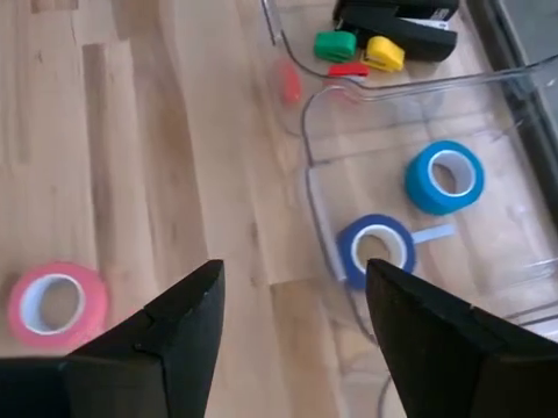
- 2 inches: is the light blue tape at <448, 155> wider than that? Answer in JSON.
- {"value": true}
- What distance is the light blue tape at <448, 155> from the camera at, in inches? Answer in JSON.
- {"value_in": 13}
